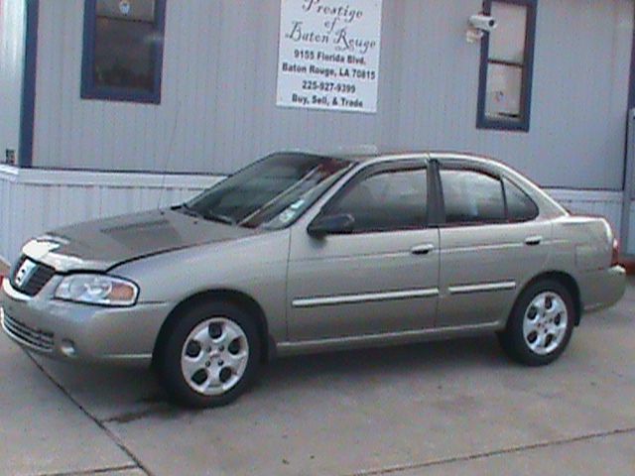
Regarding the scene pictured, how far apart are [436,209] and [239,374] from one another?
1968 millimetres

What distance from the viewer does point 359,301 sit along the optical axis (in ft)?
21.1

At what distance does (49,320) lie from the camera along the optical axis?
571 centimetres

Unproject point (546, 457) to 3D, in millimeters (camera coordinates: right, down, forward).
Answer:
(1325, 1273, 5383)

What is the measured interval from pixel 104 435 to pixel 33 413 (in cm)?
62

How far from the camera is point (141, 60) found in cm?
970

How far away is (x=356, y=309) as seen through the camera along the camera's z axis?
642cm

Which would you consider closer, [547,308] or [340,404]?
[340,404]

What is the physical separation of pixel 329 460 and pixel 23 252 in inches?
108

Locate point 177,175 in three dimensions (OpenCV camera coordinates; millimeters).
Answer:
(-1499, -673, 9922)

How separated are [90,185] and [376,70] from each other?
3.63m

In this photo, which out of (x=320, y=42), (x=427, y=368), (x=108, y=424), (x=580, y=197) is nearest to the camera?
(x=108, y=424)

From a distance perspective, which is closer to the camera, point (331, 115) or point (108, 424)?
point (108, 424)

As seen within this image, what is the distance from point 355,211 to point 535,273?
5.37 feet

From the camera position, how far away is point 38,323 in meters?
5.80

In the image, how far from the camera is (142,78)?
9.72 metres

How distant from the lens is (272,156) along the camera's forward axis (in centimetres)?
759

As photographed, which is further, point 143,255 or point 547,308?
point 547,308

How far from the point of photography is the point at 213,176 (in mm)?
10117

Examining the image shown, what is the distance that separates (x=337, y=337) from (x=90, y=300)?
173 cm

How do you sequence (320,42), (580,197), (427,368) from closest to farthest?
(427,368), (320,42), (580,197)

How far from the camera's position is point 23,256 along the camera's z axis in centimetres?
643

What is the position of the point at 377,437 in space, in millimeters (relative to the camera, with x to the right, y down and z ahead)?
(360, 1198, 5566)
